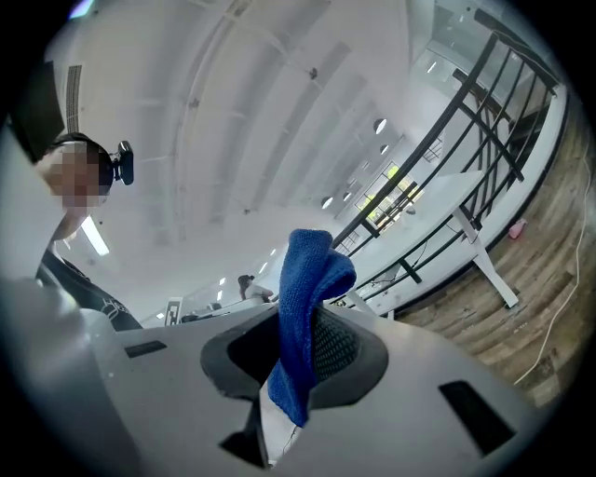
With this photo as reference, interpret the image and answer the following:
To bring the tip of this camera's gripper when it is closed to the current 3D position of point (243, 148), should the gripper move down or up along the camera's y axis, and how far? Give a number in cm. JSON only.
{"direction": "up", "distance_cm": 192.3}

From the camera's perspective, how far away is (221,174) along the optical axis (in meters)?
2.86

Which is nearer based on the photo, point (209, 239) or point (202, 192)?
point (202, 192)

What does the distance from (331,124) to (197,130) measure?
389.9 centimetres

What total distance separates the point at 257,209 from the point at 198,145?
2960 millimetres

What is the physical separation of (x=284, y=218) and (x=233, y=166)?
3302 millimetres

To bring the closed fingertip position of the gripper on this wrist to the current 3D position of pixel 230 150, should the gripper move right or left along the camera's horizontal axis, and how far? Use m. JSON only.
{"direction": "left", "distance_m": 1.440}

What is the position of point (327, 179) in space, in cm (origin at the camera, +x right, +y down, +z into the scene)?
(133.7, -254.8, 602.3)

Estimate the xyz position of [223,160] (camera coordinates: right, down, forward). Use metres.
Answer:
(-1.609, -1.644, 2.664)

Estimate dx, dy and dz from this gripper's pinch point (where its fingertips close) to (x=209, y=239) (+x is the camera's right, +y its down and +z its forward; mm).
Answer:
(-2475, 61, 3514)

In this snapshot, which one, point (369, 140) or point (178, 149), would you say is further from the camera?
point (369, 140)

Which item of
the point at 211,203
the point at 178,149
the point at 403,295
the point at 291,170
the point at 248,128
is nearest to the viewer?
the point at 403,295

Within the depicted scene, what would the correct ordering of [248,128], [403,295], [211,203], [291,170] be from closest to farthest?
[403,295]
[248,128]
[211,203]
[291,170]

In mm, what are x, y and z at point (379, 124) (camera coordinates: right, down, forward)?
(2415, -3293, 3162)

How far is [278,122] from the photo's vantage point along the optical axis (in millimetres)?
2932

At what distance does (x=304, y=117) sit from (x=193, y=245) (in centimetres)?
445.9

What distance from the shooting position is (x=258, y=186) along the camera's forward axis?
4190mm

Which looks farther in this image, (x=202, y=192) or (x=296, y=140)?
(x=296, y=140)

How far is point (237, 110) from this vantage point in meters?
2.02

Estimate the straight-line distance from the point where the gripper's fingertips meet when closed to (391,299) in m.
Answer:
1.74

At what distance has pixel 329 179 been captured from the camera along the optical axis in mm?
6087

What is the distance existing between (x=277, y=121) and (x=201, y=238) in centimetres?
360.7

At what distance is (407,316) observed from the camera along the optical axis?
104.5 centimetres

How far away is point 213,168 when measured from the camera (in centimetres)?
260.6

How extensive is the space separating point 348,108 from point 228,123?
3.91 metres

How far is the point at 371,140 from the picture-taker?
5.49 m

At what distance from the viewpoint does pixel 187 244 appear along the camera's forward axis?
10.089ft
